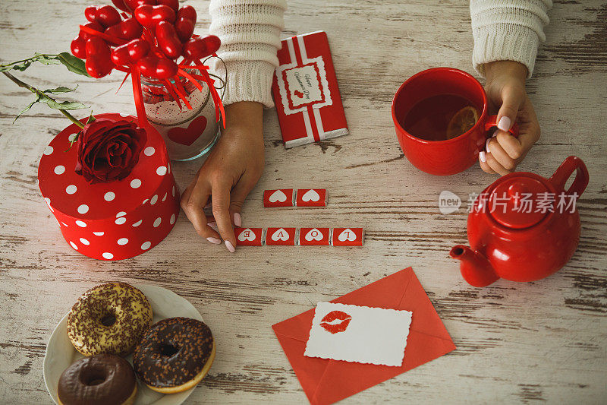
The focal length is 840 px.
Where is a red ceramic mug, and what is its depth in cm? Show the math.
Pixel: (447, 148)
Endpoints: (433, 68), (451, 174)
Size in the image = √((451 - 433)² + (174 - 68)²) = 108 px
Physical size ≈ 11.5 cm
Distance from the camera = focal length · physical size / size in the image = 840 · 11.5 / 108 = 89.4 cm
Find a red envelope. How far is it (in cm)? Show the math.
Pixel: (359, 374)
Endpoints: (295, 372), (435, 310)
Size in the image = √((435 - 295)² + (372 - 310)²) = 153 px
Physical size ≈ 15.3 cm
Distance from the camera = focal length · physical size / size in the image = 840 · 15.3 / 153 = 84.0 cm
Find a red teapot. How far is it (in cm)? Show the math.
Pixel: (523, 226)
Endpoints: (463, 277), (586, 171)
Size in the image = √((586 - 463)² + (277 - 171)²) = 162 px
Physical size ≈ 15.6 cm
Distance from the camera = focal length · physical size / size in the image = 840 · 15.6 / 162 = 80.9 cm
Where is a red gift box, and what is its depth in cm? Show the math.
Pixel: (111, 202)
Endpoints: (38, 178), (176, 217)
Size in the image = √((176 - 38)² + (217 - 178)²) = 143 px
Physical size ≈ 15.3 cm
Distance from the camera = focal length · physical size / size in the image = 840 · 15.3 / 143 = 89.9 cm
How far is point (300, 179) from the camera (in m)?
0.965
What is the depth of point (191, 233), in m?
0.948
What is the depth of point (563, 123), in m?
0.947
